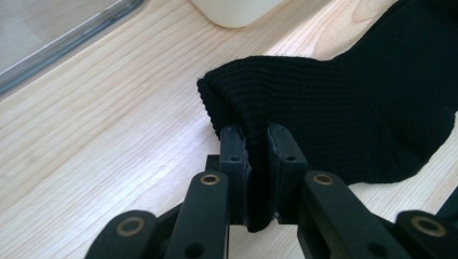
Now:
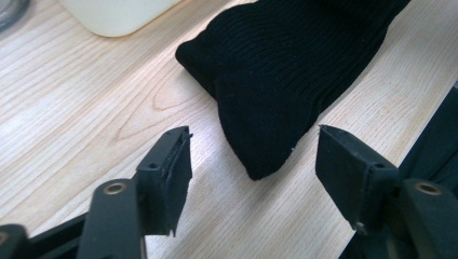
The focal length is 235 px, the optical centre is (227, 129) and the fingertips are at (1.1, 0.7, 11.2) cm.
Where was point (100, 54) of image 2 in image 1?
[218, 43]
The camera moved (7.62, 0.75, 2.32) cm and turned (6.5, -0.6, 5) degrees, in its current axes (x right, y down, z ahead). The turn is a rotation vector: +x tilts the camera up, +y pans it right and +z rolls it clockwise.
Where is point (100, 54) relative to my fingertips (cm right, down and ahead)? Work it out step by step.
In image 1: (218, 43)
Lens distortion: small
Corrected for the turn = (218, 43) rotated by (-6.5, 0.6, -5) degrees = (215, 73)
Shift in x = 215 − 100 = 115 px
Pixels from centre = 215 − 227 = -12 px
Depth = (focal length × move right − pixels from centre × move ahead) / shift = (235 × 7.62 − (-12) × 2.32) / 115 = (1790.7 − (-27.84)) / 115 = 1818.54 / 115 = 15.8 cm
Right of the camera = (x − centre x) × depth / focal length = (100 − 227) × 15.8 / 235 = -8.5 cm
Down from the camera = (y − centre y) × depth / focal length = (54 − 129) × 15.8 / 235 = -5.0 cm
From the fingertips = (right, down, depth) − fingertips = (-8.5, -5.0, 15.8) − (1.1, 0.7, 11.2) = (-9.6, -5.7, 4.6) cm
Between the fingers? no
